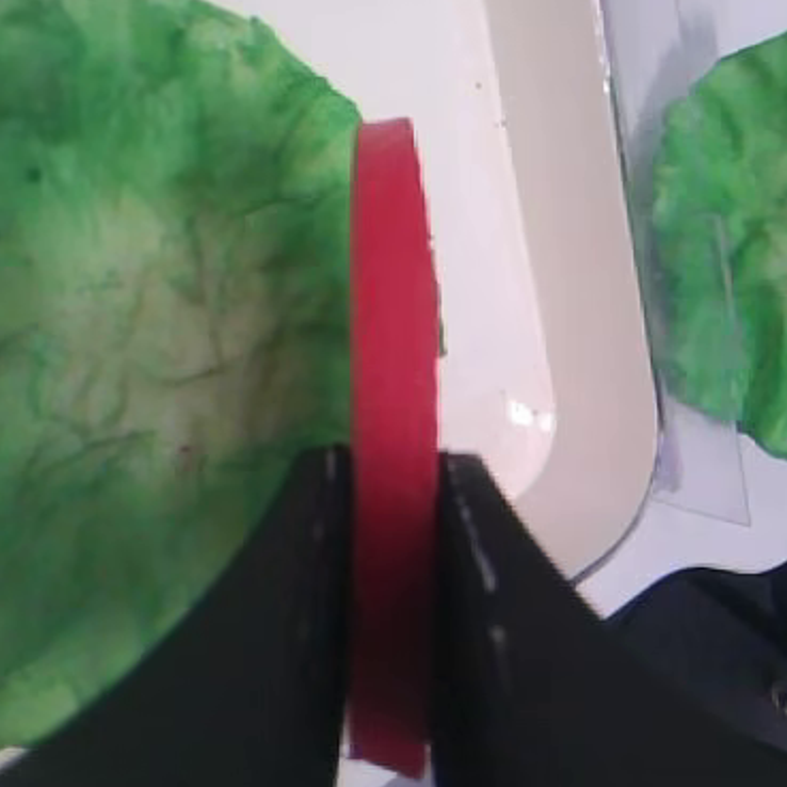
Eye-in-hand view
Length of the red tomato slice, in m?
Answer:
0.07 m.
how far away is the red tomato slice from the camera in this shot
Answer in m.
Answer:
0.11 m.
